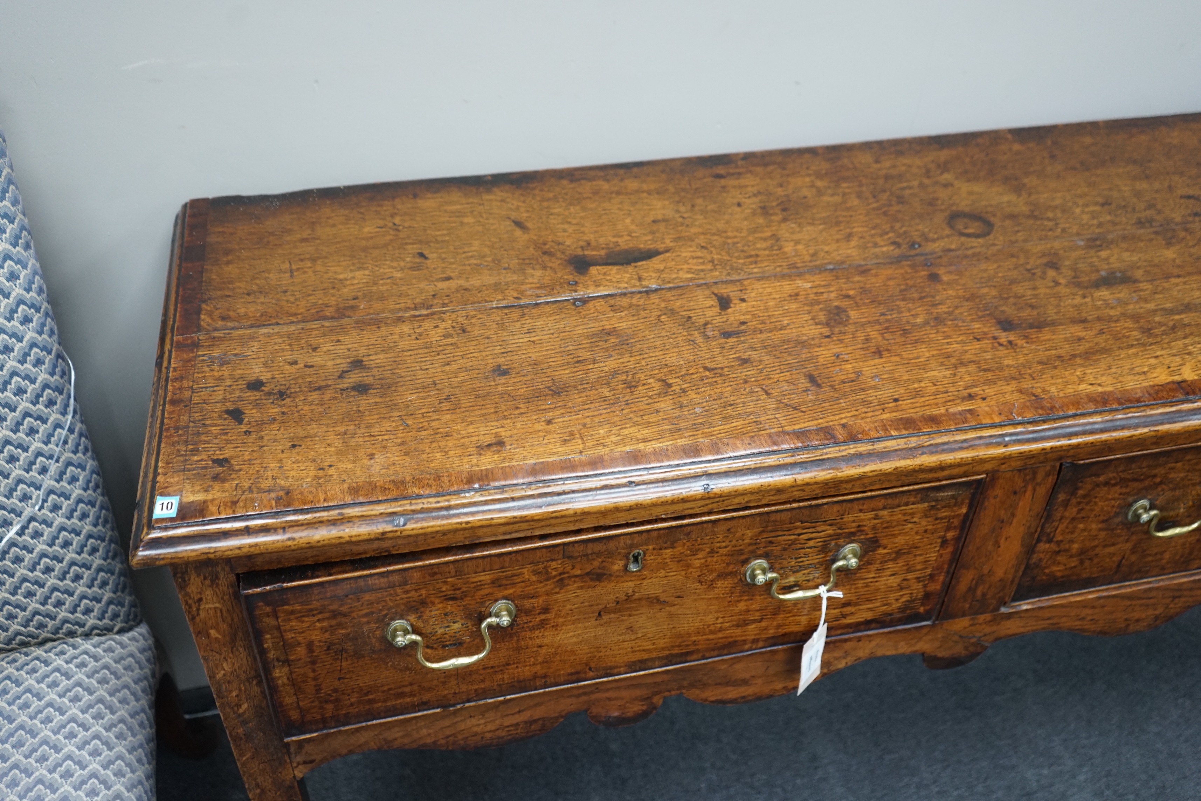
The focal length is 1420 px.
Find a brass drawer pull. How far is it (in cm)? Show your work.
Location: (410, 637)
Edges: (389, 641), (512, 622)
Span in the image = √((512 - 389)² + (641 - 622)²) = 124 px
Physical span ≈ 10.0 cm
Depth = focal length × physical span / span in the image = 1420 × 10.0 / 124 = 114.5 cm
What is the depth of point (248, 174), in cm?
141.2
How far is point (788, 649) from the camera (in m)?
1.27
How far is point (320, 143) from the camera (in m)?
1.42
